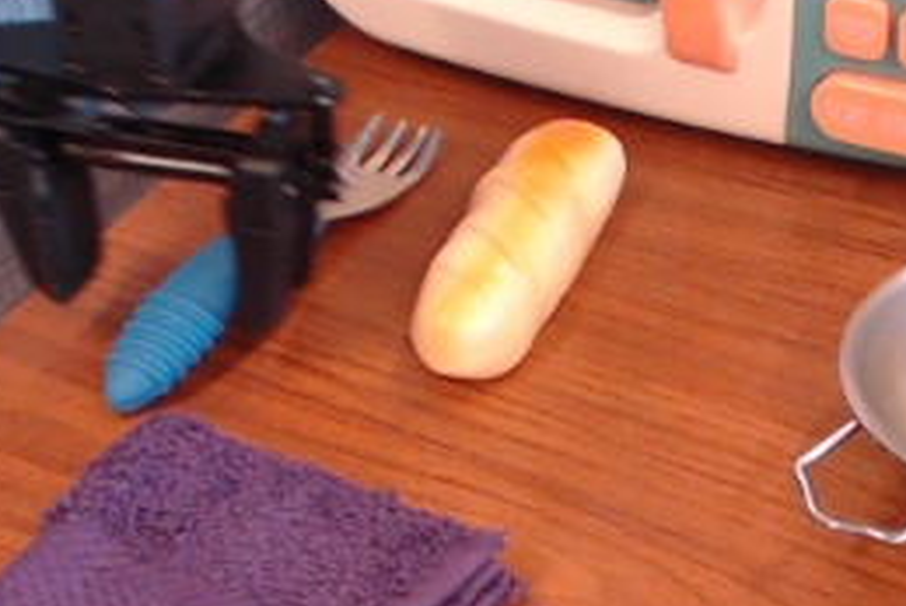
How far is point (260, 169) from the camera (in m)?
0.509
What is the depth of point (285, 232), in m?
0.520
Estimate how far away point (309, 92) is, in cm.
50.3
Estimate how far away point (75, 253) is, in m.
0.553
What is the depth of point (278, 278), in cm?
53.0
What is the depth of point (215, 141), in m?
0.520
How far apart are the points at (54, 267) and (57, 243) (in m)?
0.006
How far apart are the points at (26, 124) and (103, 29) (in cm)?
4.3
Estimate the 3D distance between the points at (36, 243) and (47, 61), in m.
0.048
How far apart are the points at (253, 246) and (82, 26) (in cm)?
6.4
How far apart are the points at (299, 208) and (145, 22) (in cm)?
5.7
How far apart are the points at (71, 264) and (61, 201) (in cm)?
1.8
